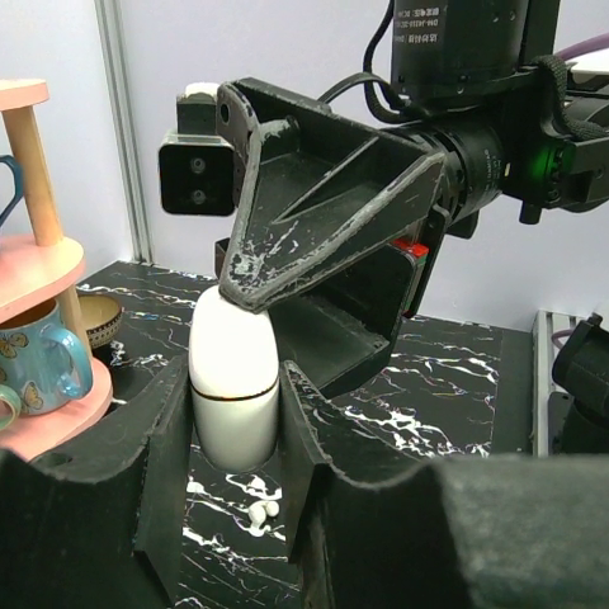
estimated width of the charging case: 2.2 centimeters
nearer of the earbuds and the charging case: the charging case
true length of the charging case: 4.2 centimeters
